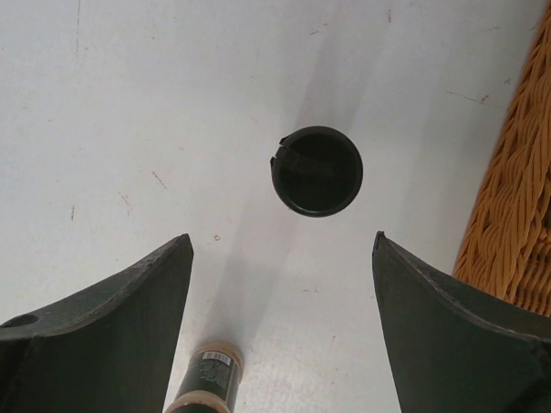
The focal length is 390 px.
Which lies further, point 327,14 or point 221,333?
point 221,333

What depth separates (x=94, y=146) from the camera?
27.9 centimetres

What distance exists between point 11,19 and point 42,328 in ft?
0.95

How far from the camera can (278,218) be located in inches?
11.06

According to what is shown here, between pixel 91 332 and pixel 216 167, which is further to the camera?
pixel 216 167

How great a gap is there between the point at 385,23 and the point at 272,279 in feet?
0.65

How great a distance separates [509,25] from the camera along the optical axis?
0.27m

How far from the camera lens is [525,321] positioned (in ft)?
0.24

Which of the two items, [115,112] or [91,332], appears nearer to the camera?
[91,332]

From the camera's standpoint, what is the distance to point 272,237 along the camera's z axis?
28.2cm

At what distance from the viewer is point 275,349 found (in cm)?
28.9

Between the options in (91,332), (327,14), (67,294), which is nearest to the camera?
(91,332)

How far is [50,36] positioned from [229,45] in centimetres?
12.4

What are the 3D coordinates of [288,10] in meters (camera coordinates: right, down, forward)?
(0.009, -0.135, 0.268)

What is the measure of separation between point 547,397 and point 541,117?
0.728 ft

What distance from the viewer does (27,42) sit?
27.3 centimetres

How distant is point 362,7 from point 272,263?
0.19 meters

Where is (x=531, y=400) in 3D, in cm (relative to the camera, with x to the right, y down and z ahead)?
(3.9, 2.9, 5.8)

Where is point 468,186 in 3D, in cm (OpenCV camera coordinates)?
(13.8, -1.4, 27.7)

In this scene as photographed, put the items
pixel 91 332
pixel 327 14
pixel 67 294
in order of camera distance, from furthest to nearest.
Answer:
pixel 67 294 → pixel 327 14 → pixel 91 332

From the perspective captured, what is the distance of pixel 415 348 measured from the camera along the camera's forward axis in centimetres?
10.1

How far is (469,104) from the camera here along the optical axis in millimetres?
272

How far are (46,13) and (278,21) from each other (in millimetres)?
160
